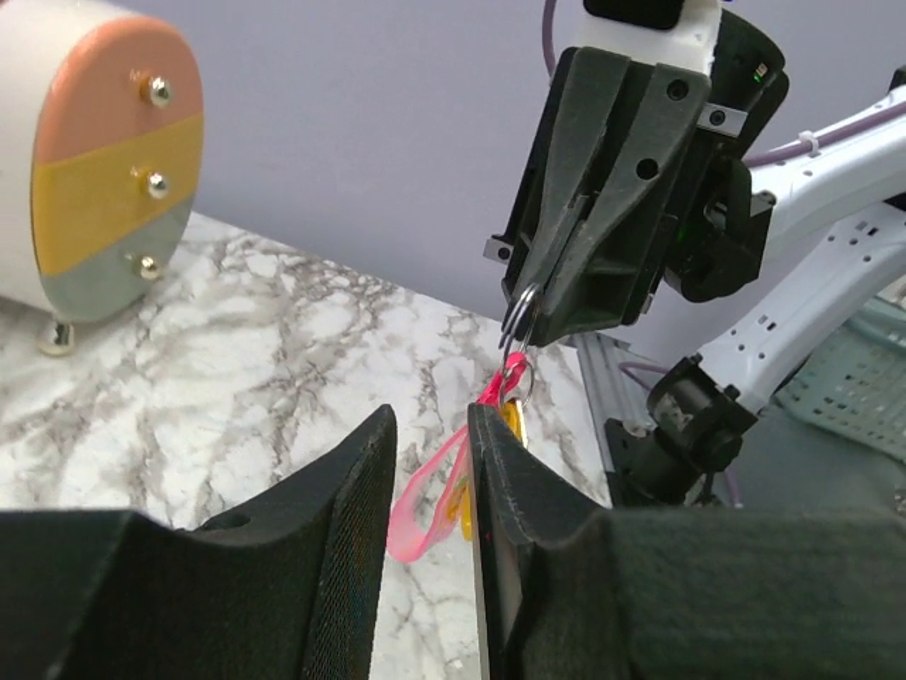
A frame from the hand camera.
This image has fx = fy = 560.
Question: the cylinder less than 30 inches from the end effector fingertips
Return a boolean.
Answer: True

